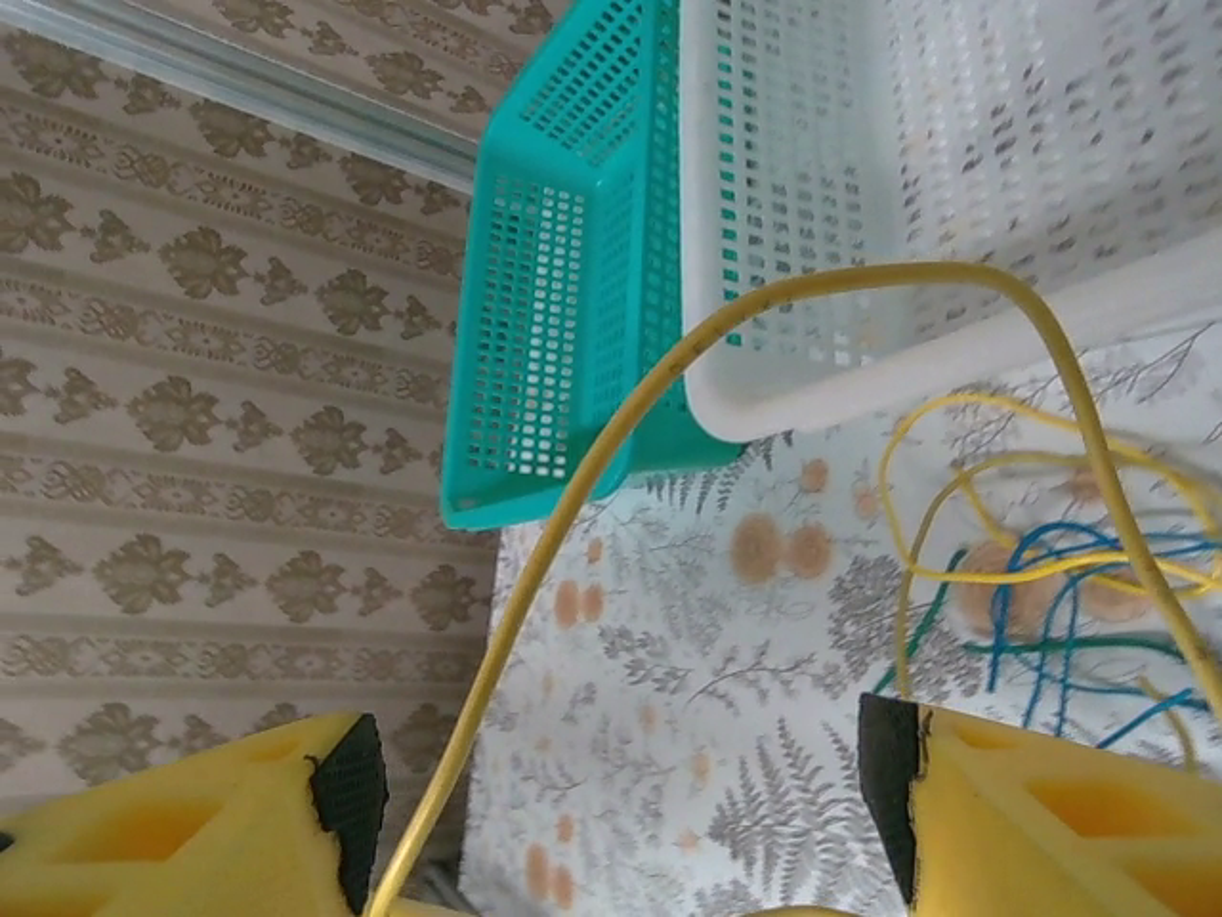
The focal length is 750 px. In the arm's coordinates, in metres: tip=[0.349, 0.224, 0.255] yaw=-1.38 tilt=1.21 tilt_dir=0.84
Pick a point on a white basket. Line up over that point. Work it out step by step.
White basket: pixel (1037, 138)
Spot straight below the gripper: right of the picture
Error right in the picture ≈ -0.020 m
Error up in the picture ≈ 0.238 m
Picture right, in the arm's axes = (cos(yaw), sin(yaw)) = (cos(-1.38), sin(-1.38)) = (0.190, -0.982)
Picture up, in the arm's axes = (-sin(yaw), cos(yaw)) = (0.982, 0.190)
Move = error right × picture right + error up × picture up = -0.020 × (0.190, -0.982) + 0.238 × (0.982, 0.190) = (0.230, 0.065) m
New position = tip + move = (0.349, 0.224) + (0.230, 0.065) = (0.579, 0.289) m
Distance to move = √(0.230² + 0.065²) = 0.239 m
Already lined up (within 0.02 m)? 0.239 ≥ 0.02, so no
